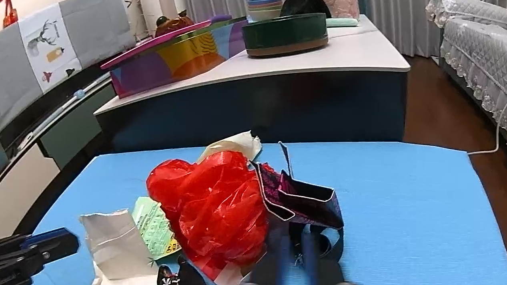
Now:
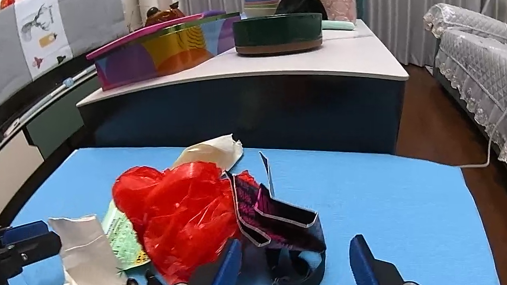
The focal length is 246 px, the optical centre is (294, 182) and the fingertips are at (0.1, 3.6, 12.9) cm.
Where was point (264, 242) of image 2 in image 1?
[289, 217]
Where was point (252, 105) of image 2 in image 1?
[265, 103]
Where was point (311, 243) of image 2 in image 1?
[329, 219]
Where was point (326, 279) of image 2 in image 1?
[345, 255]
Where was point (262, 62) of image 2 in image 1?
[272, 62]
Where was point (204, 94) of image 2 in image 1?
[219, 96]
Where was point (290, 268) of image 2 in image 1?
[311, 243]
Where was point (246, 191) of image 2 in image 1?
[269, 177]
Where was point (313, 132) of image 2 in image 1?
[325, 125]
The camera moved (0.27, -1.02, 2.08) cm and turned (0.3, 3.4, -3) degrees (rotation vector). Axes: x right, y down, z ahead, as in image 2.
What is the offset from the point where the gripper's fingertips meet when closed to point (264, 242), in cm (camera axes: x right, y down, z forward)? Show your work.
Same point in image 1: (289, 217)
Lens distortion: small
With the camera's turn undone = (289, 217) rotated by (-0.3, -3.4, 3) degrees = (272, 218)
Shift in y = 218 - 242 = -24 px
Pixels from centre = 218 - 182 = 36 px
Depth = (focal length * move down - pixels from centre * move ahead) / shift = (246 * (-1.02) - 36 * 2.08) / (-24) = (-250.92 - 74.88) / (-24) = -325.8 / (-24) = 13.6 cm
Right of the camera = (x - centre x) * depth / focal length = (264 - 294) * 13.6 / 246 = -1.7 cm
Down from the camera = (y - centre y) * depth / focal length = (242 - 182) * 13.6 / 246 = 3.3 cm
From the fingertips = (right, down, depth) - fingertips = (-1.7, 3.3, 13.6) - (0.1, 3.6, 12.9) = (-1.8, -0.3, 0.7) cm
Between the fingers? maybe
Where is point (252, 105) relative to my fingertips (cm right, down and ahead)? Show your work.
Same point in image 1: (265, 103)
Lens distortion: small
With the camera's turn undone = (265, 103) rotated by (-0.3, -3.4, 3) degrees = (254, 102)
Shift in y = 102 - 105 = -3 px, too small to triangulate
Depth ≈ 28.4 cm
Right of the camera ≈ -5.1 cm
Down from the camera ≈ -9.4 cm
From the fingertips = (right, down, depth) - fingertips = (-5.1, -9.4, 28.4) - (0.1, 3.6, 12.9) = (-5.2, -13.0, 15.5) cm
Between the fingers? no
